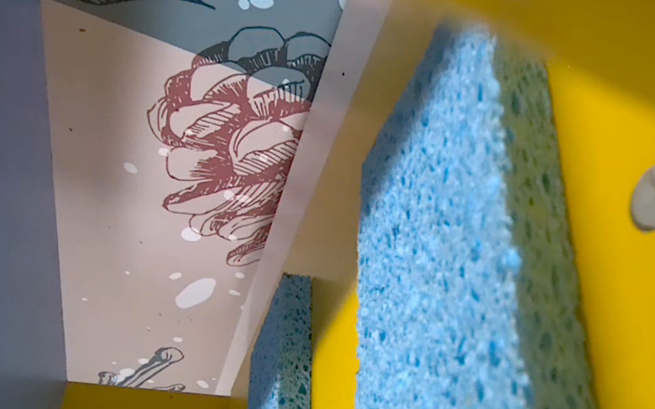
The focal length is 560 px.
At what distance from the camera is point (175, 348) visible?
0.759m

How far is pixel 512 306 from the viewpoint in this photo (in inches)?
3.31

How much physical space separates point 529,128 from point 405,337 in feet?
0.151

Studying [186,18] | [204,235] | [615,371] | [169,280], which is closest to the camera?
[615,371]

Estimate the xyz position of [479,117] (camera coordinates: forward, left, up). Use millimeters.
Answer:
(108, -29, 15)

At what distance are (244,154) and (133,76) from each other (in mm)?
98

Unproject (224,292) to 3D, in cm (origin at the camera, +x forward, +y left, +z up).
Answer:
(68.0, 11.0, -9.8)

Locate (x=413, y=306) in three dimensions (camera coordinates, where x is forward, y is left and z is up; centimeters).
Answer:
(11.5, -1.8, -2.0)

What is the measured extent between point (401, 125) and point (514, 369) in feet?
0.249

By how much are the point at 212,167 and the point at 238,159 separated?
2.5cm

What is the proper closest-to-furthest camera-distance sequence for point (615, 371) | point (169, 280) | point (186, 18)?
point (615, 371), point (186, 18), point (169, 280)

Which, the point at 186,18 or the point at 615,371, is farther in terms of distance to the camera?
the point at 186,18

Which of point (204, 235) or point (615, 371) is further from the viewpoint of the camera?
point (204, 235)

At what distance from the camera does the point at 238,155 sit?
0.550 m

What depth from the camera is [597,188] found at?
0.091 meters

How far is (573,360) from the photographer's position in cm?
8.1

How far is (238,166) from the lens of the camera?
55.8 centimetres

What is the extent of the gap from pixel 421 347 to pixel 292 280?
6.99 inches

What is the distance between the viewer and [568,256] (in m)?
0.092

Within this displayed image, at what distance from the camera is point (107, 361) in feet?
2.554

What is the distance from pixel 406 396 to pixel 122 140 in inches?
19.02

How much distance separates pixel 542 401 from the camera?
0.076m
